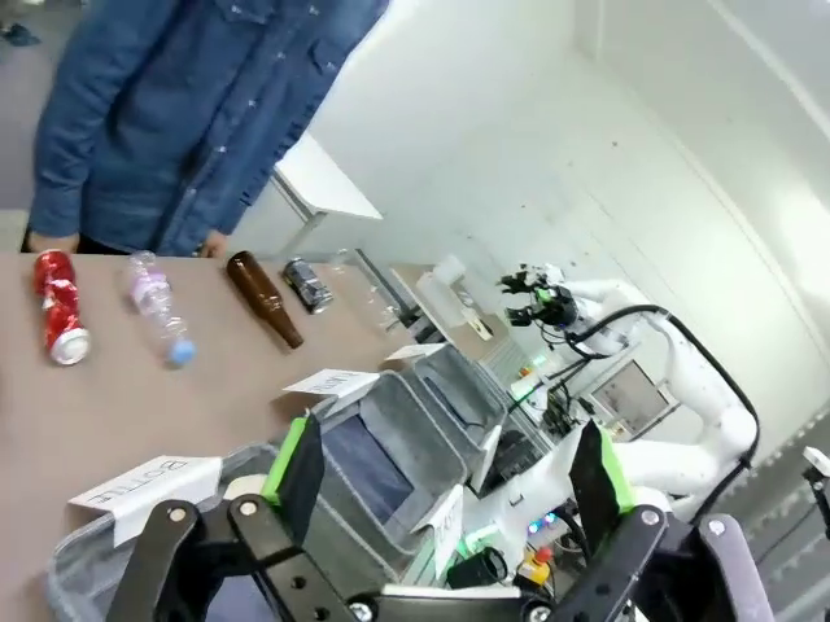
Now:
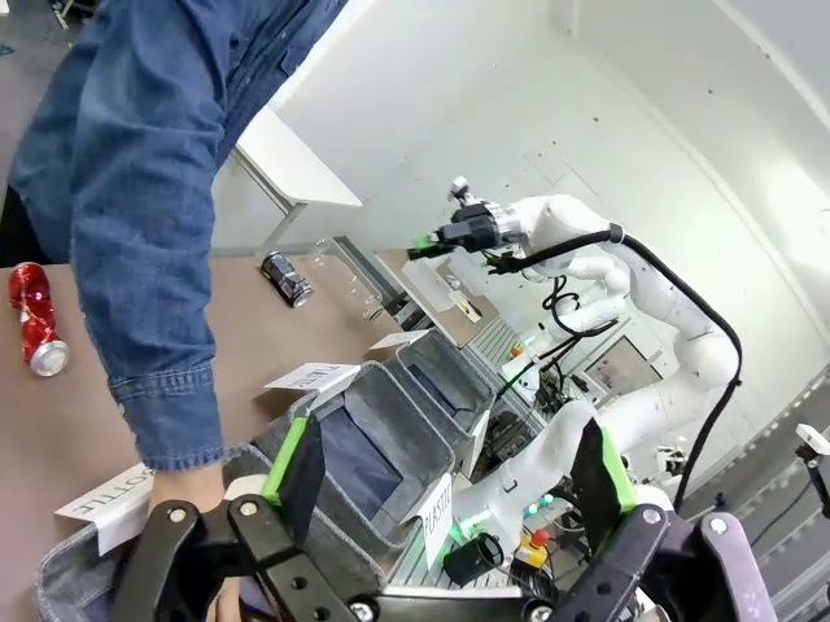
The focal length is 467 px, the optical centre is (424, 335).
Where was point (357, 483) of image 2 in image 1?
[369, 491]
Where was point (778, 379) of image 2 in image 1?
[784, 408]
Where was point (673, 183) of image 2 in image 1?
[688, 209]
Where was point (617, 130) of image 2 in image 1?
[635, 154]
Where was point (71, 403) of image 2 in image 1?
[92, 393]
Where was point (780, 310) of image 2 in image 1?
[788, 340]
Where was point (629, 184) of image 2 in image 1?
[645, 209]
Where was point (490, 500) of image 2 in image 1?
[496, 515]
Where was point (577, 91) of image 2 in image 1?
[597, 114]
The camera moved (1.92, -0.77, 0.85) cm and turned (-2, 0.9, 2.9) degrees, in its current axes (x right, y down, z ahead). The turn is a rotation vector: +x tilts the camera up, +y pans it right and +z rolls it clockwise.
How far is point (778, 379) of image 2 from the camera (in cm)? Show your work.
Same point in image 1: (784, 408)
Lens distortion: too large to triangulate
Estimated depth ≈ 258.4 cm
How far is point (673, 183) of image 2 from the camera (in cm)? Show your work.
Same point in image 1: (688, 209)
Lens distortion: too large to triangulate
Estimated depth ≈ 251.5 cm
